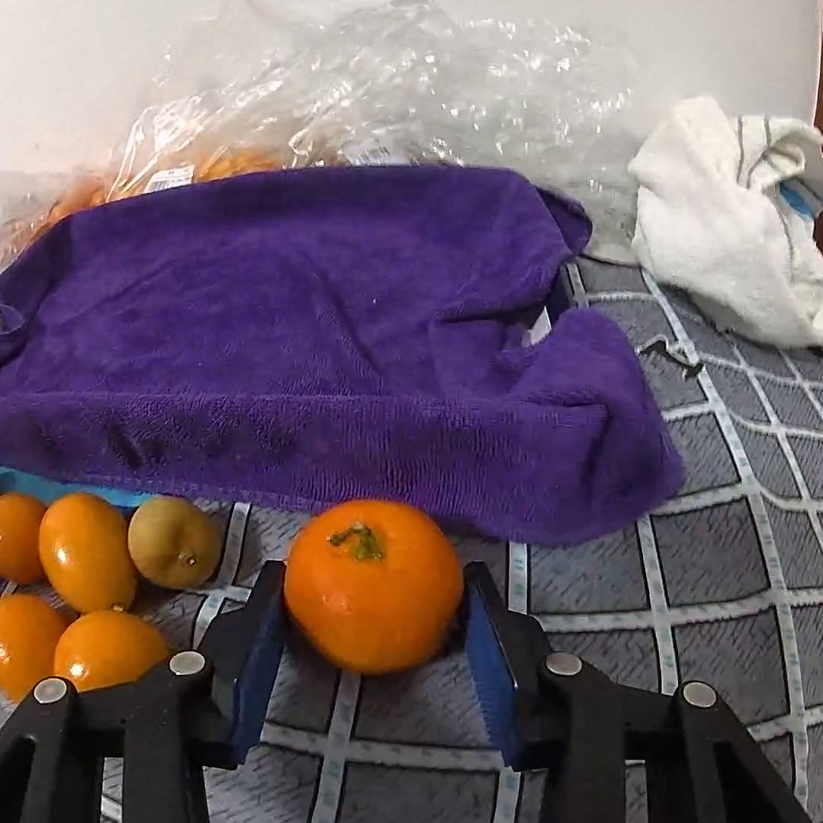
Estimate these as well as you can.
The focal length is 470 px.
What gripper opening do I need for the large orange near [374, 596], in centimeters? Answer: Best guess: 4.0 cm.
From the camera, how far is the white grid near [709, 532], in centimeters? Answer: I'd say 12.1 cm.
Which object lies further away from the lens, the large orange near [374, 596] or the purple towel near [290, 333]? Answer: The purple towel is deeper.
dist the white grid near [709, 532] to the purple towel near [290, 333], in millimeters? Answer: Around 177 mm.
